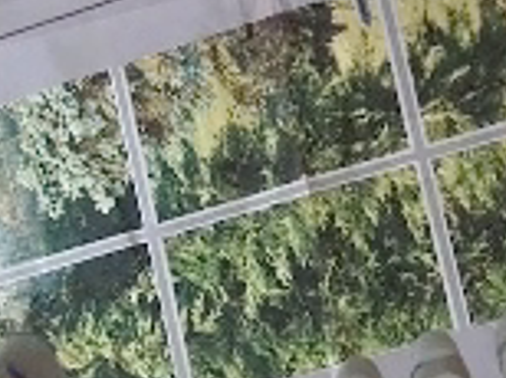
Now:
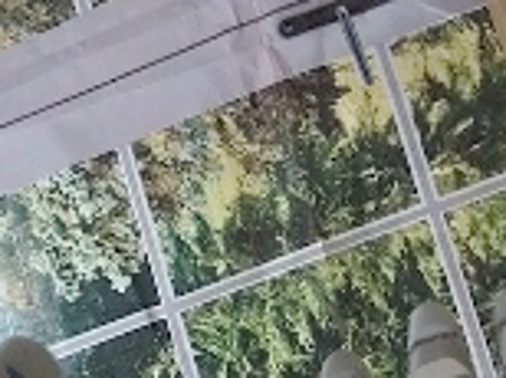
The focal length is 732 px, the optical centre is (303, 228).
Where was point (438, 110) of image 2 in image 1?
[435, 55]
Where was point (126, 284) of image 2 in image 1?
[110, 205]
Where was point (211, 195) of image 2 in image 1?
[201, 123]
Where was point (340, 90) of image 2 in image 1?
[336, 27]
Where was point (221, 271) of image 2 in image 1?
[205, 200]
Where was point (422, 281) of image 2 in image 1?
[405, 226]
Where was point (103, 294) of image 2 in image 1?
[87, 213]
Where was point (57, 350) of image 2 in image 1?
[37, 269]
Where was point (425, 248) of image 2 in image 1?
[410, 193]
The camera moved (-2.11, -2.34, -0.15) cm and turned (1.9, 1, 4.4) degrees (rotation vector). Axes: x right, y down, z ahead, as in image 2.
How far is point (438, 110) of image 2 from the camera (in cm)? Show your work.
In image 1: (435, 55)
Lens distortion: small, but non-square pixels can throw off triangulation
Depth: about 52.0 cm
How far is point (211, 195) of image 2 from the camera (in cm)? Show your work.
In image 1: (201, 123)
Lens distortion: small, but non-square pixels can throw off triangulation
Depth: about 53.0 cm
